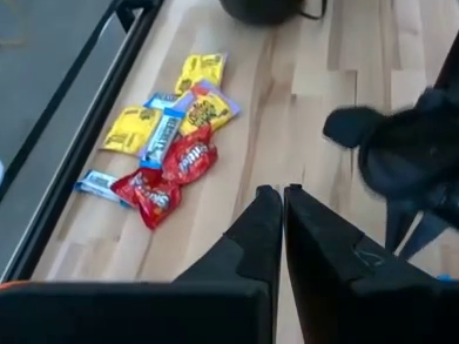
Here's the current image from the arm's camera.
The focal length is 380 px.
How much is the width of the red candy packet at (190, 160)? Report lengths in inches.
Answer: 2.8 inches.
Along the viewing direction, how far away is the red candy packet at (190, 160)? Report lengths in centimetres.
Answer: 47.9 centimetres.
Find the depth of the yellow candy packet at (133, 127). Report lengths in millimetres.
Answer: 537 millimetres.
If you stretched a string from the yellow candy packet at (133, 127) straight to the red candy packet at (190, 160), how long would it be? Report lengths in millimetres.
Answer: 116 millimetres.
